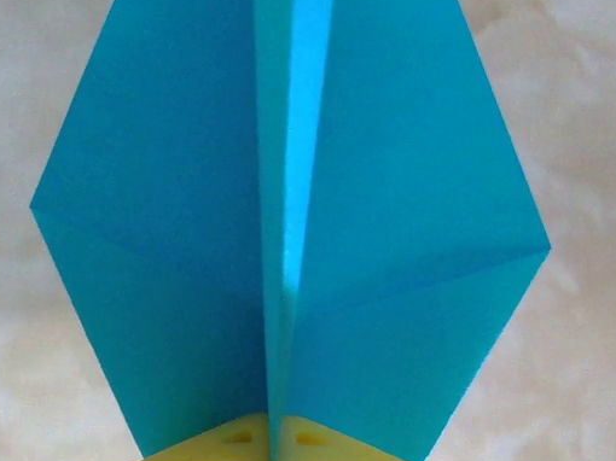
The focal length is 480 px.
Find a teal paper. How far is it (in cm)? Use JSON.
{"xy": [237, 219], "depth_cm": 8.0}
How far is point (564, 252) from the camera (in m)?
0.160
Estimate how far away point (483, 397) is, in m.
0.159
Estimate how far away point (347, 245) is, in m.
0.082
